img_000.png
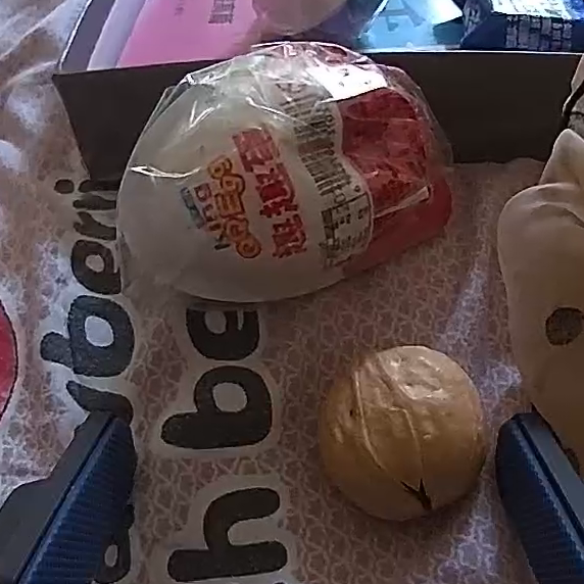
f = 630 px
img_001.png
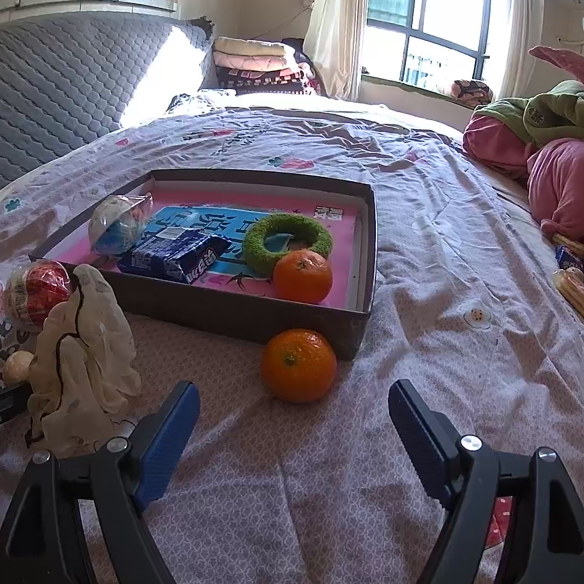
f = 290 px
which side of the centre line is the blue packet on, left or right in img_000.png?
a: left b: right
b
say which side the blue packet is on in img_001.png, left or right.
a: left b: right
a
